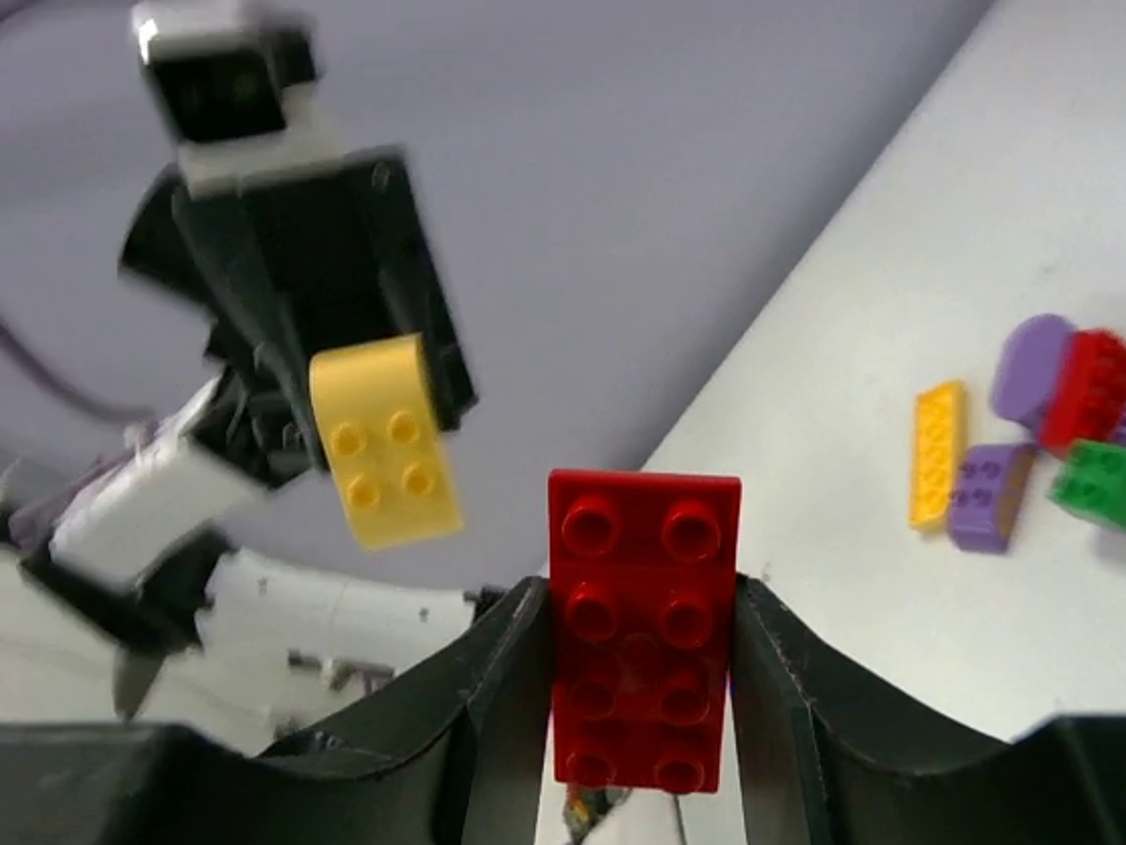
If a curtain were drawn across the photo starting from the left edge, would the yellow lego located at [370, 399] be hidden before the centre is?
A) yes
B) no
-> A
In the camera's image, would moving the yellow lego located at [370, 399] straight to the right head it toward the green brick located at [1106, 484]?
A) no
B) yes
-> B
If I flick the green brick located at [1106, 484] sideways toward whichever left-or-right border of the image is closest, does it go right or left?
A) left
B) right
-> B
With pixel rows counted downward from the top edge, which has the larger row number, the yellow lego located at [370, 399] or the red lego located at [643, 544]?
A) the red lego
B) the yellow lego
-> A
